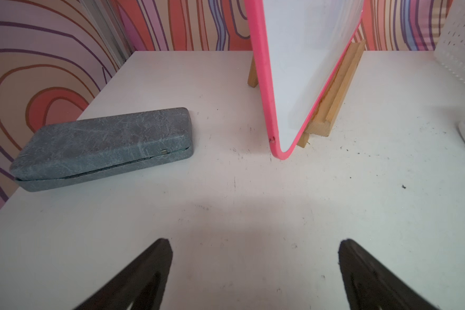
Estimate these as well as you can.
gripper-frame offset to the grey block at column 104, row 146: 15.0 centimetres to the left, 1.0 centimetres up, 9.8 centimetres forward
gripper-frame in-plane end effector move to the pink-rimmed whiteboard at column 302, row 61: 3.3 centimetres to the right, 8.3 centimetres up
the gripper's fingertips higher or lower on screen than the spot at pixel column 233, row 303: higher
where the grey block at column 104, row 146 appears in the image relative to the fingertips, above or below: above
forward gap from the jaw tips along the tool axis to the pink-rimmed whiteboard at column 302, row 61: 7.2 centimetres
